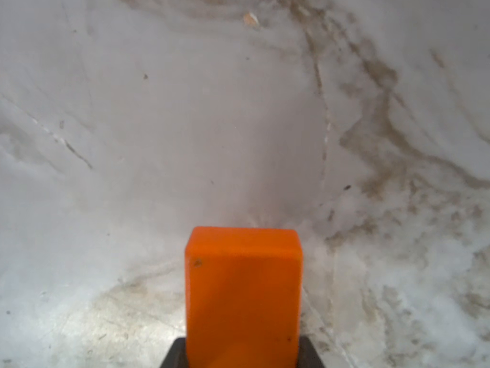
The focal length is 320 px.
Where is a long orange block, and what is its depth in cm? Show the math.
Pixel: (244, 265)
Opposite edges: (186, 343), (298, 343)
Apparent size = 298 − 186 = 112 px
True size ≈ 2.8 cm
Distance from the camera = focal length × true size / apparent size = 320 × 2.8 / 112 = 8.0 cm
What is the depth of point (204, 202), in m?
0.12
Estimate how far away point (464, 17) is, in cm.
11.2
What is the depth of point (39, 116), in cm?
11.8
